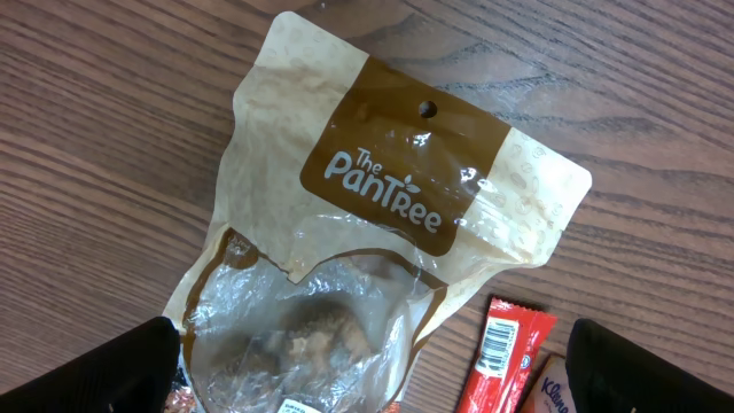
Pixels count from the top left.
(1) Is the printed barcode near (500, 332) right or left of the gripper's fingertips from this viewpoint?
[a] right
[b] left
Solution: a
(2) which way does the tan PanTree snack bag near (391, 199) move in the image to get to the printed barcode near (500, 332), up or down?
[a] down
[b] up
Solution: a
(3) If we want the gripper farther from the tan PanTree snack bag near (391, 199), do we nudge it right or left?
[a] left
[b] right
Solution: a
